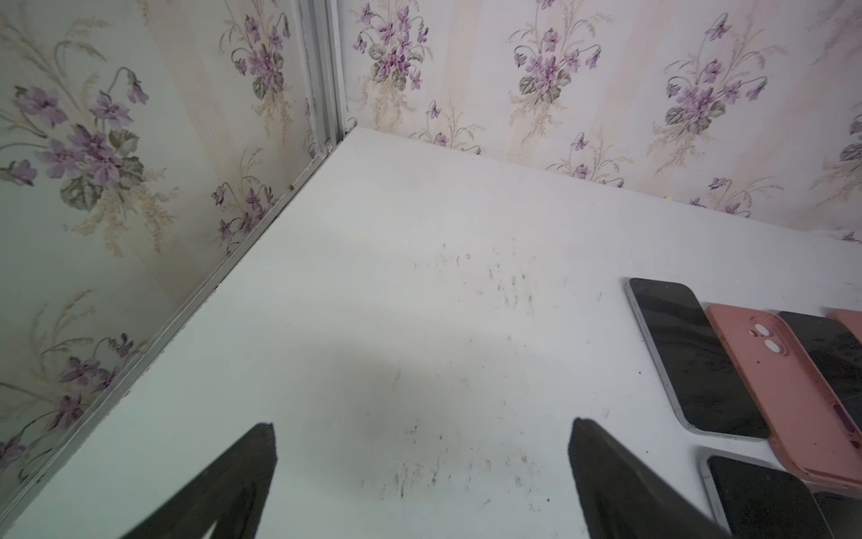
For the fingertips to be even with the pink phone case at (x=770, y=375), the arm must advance 14.5 cm.
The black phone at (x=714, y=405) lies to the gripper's right.
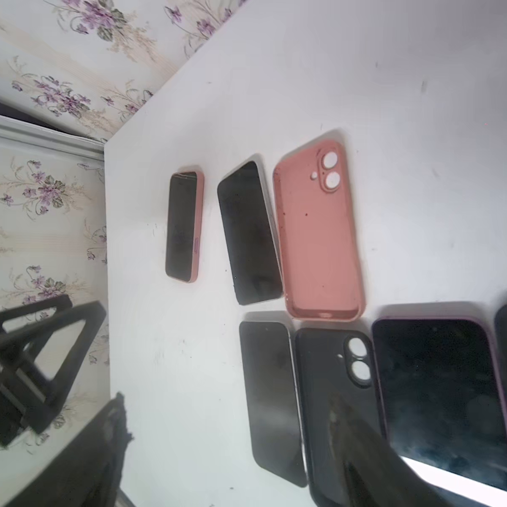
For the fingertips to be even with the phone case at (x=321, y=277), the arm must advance 16.7 cm.
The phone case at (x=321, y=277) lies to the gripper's right.
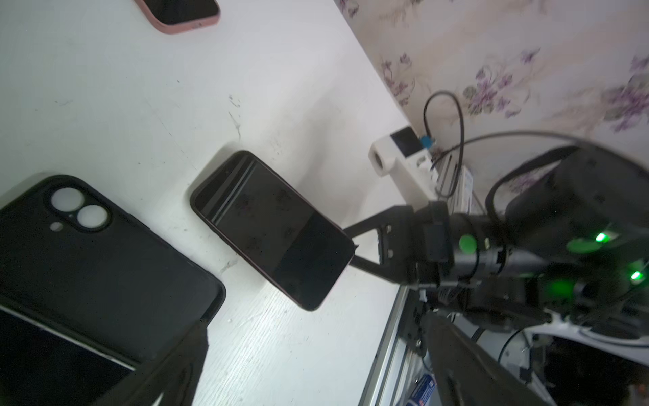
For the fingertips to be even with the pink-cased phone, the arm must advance 20.6 cm.
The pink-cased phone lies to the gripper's left.
